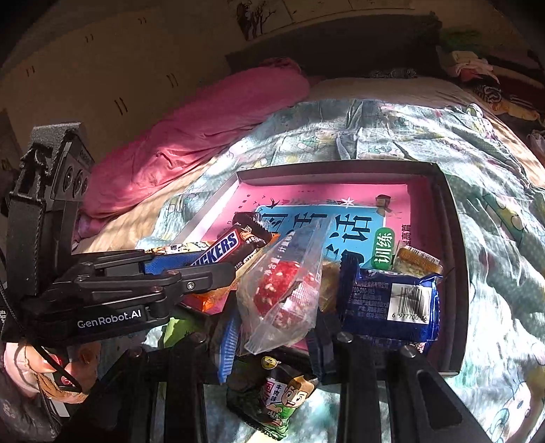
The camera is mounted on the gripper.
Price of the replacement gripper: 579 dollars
Prompt: Depth estimate for the blue barcoded packet at (390, 300), please. (Unit: millimetres)
Response: about 102 mm

Prompt: Would you say the point at (281, 293) or the point at (360, 235) is farther from the camera?
Response: the point at (360, 235)

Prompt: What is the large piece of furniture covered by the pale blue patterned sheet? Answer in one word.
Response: Bed

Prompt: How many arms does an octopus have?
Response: An octopus has eight arms.

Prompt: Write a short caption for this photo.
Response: A robot gripper holds a clear plastic bag over a tray of snacks on a bed.

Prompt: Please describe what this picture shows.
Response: A black gripper reaches over a dark-rimmed tray of packaged snacks that rests on a bed with a patterned sheet, with pink bedding and a stack of folded clothes behind it.

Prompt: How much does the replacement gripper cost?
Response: 579 dollars

